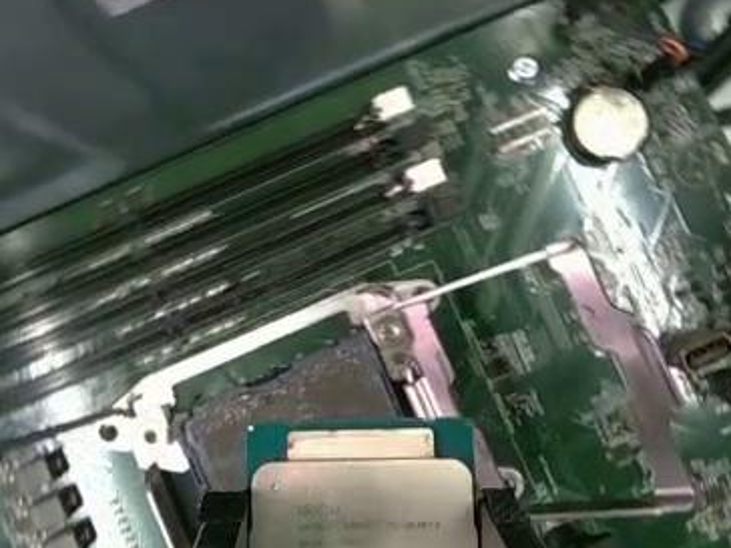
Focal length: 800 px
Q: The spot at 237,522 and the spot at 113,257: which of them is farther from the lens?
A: spot at 113,257
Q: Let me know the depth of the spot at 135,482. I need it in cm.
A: 21.9
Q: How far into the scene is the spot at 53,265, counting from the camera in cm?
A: 21.7
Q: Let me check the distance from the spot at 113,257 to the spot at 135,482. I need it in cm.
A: 6.2
